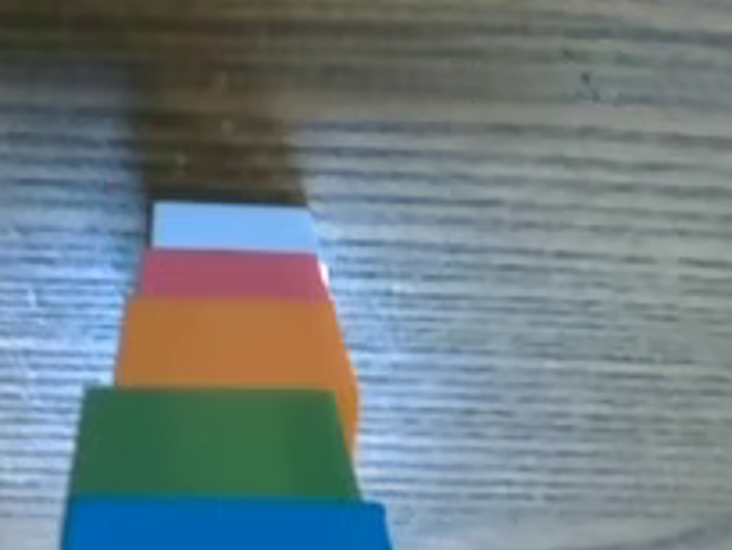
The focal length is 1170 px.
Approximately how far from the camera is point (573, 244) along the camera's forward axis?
0.20 m

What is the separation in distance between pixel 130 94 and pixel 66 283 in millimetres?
34

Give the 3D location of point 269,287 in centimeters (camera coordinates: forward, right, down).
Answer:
(14.9, -1.3, 0.2)

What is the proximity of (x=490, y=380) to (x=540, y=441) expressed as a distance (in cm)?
1.6

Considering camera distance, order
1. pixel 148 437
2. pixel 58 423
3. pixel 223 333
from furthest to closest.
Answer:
pixel 58 423, pixel 223 333, pixel 148 437

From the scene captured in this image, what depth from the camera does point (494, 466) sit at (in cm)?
21.7

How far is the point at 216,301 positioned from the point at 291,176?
0.173ft

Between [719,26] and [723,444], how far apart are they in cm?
7.6

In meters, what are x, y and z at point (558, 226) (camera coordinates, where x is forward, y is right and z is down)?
(0.203, 0.032, -0.008)

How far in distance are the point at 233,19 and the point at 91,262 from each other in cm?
4.6

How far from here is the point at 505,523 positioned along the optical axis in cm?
22.2

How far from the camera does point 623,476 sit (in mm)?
222

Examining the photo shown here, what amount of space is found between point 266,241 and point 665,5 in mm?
73

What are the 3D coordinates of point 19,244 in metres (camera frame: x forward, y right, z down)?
(0.189, -0.057, -0.005)

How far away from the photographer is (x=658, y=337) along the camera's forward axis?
0.698ft

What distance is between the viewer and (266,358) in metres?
0.13

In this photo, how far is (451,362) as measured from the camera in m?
0.21

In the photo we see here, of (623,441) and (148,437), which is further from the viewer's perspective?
(623,441)

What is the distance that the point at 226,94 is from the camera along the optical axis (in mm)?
186

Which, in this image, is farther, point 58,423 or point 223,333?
point 58,423

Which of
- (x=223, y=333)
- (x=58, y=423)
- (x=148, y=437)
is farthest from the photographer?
(x=58, y=423)

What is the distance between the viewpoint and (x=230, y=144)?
189mm

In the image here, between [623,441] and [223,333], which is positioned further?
[623,441]
